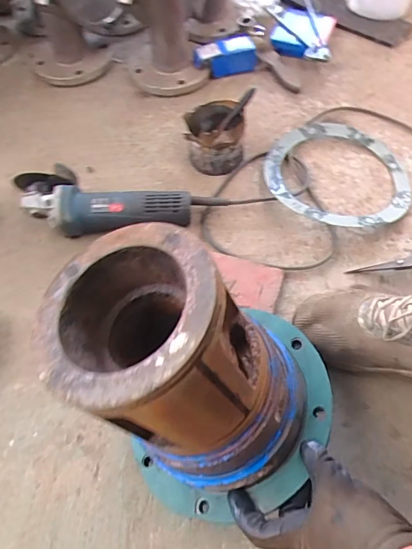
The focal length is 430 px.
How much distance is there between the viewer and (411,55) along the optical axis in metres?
0.917

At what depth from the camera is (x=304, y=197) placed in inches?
28.23

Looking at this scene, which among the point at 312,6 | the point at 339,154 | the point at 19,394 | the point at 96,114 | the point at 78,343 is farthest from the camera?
the point at 312,6

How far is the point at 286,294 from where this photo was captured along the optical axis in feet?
2.092

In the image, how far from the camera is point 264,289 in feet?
2.067

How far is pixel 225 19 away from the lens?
0.957 metres

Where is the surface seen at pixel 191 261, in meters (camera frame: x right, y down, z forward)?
(-0.011, -0.010, 0.321)

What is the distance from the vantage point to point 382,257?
26.03 inches

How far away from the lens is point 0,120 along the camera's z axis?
34.12 inches

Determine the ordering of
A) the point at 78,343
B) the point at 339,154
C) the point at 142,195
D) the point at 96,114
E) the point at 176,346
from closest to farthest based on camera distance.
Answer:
1. the point at 176,346
2. the point at 78,343
3. the point at 142,195
4. the point at 339,154
5. the point at 96,114

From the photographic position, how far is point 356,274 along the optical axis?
2.134 ft

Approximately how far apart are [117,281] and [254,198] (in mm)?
406

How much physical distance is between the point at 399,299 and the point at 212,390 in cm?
32.6

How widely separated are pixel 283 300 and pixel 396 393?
0.191 metres

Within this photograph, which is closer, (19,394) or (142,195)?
(19,394)

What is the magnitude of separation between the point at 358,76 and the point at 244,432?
2.597 ft

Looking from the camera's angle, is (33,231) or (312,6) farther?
(312,6)

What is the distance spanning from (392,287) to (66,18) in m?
0.792

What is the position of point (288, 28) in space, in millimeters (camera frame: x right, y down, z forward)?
(181, -541, 946)

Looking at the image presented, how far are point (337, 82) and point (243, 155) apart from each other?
0.309 meters

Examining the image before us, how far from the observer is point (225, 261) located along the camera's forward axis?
25.93 inches

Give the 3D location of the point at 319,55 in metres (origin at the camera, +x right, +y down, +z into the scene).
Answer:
(0.231, -0.446, 0.877)

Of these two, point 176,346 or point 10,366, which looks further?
point 10,366
